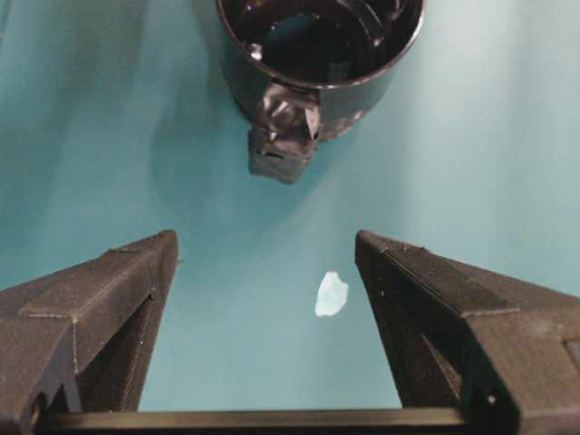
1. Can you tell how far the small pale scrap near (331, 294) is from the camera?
23.7 cm.
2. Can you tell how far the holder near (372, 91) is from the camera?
20.2 cm.
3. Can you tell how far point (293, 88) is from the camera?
18.4 cm.
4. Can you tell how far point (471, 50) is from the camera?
26.4 cm.
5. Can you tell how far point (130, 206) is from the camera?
24.1 cm.
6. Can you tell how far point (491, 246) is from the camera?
24.5 cm.
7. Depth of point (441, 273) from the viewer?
12.0 cm.
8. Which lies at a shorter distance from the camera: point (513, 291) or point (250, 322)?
Point (513, 291).
